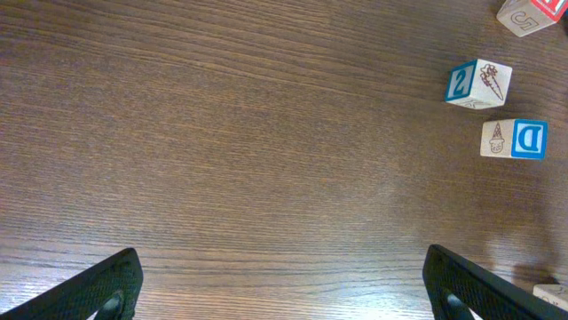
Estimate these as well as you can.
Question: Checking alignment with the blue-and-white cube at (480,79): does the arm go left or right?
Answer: right

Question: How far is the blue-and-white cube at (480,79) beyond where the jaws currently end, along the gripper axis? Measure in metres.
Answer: 0.154 metres

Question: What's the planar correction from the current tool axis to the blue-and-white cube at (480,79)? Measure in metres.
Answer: 0.151 metres right, then 0.032 metres up

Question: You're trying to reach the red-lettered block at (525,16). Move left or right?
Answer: right

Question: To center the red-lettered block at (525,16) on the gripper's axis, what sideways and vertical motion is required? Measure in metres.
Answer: 0.197 metres right, then 0.075 metres up

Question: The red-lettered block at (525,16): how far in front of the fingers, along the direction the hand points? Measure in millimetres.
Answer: 191 millimetres

